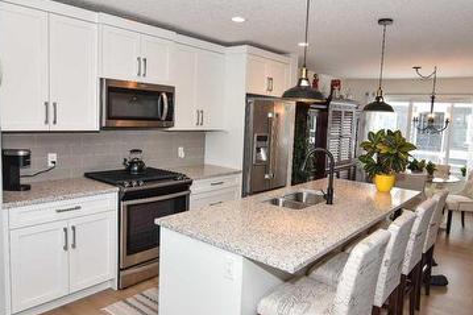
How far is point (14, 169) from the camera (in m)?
2.684
